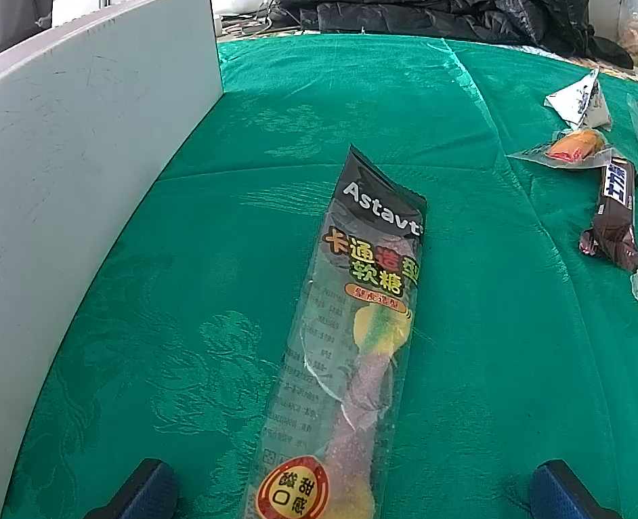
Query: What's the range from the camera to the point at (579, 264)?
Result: About 16.0 cm from the camera.
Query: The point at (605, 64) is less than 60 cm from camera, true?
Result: No
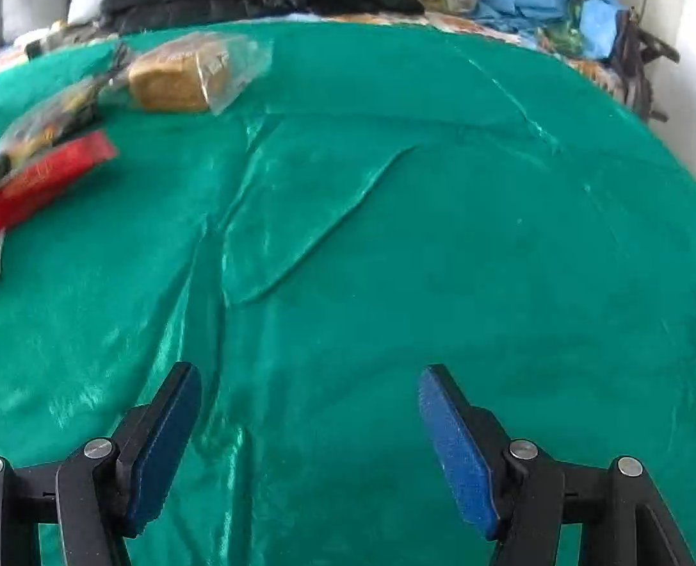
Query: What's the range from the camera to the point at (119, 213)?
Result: About 17.9 cm from the camera.
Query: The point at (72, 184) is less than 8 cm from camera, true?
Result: No
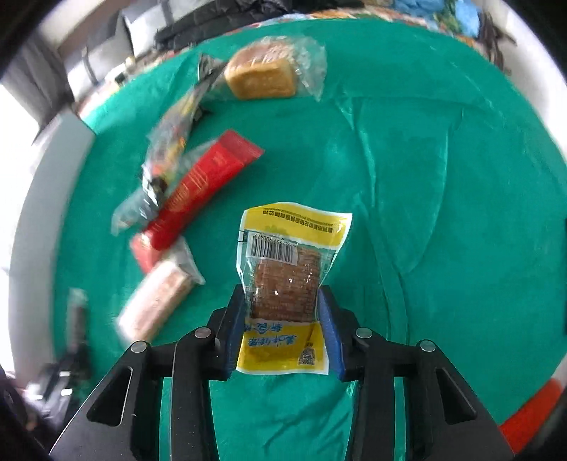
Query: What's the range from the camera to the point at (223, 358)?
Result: About 6.6 cm from the camera.
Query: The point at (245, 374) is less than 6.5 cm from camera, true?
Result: No
